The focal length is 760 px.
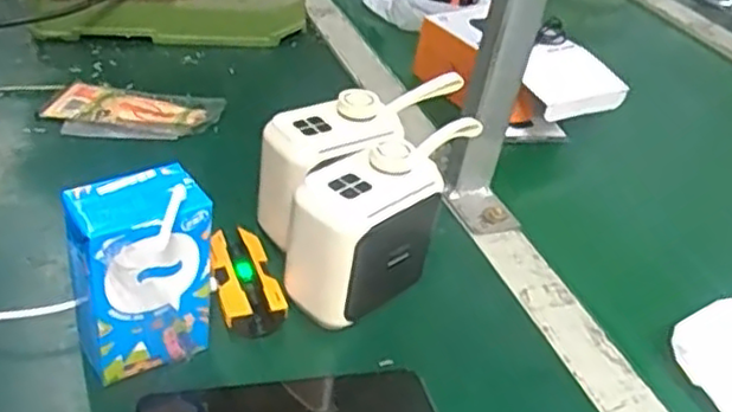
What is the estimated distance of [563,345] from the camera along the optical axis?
0.483m

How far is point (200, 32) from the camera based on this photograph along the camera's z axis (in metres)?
0.781

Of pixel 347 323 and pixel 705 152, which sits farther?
pixel 705 152

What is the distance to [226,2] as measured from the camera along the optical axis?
79.3 cm

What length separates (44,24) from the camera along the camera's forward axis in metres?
0.717

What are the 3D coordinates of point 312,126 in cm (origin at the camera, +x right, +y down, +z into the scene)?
(-3.5, -5.1, 48.1)

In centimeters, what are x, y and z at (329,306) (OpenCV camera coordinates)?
(-2.2, 5.8, 44.1)

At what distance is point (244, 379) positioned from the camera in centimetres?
42.3

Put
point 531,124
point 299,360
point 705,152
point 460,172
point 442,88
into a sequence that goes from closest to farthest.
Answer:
1. point 299,360
2. point 442,88
3. point 460,172
4. point 531,124
5. point 705,152

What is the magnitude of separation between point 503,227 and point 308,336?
0.191m

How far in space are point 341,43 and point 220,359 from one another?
0.491 metres

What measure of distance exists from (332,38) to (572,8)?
0.553 metres

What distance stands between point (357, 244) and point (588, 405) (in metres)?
0.160

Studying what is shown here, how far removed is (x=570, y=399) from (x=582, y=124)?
0.777 m

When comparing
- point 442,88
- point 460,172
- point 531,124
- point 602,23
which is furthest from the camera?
point 602,23

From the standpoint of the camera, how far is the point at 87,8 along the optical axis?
0.724 meters

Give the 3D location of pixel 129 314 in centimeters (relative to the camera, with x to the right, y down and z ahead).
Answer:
(-12.3, 5.6, 38.1)

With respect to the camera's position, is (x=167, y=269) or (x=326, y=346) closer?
(x=167, y=269)

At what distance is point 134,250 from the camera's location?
35.8 centimetres

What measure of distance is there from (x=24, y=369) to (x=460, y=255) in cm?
29.6

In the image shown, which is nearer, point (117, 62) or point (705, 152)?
point (117, 62)

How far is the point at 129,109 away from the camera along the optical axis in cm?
63.7

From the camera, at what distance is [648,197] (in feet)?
3.610
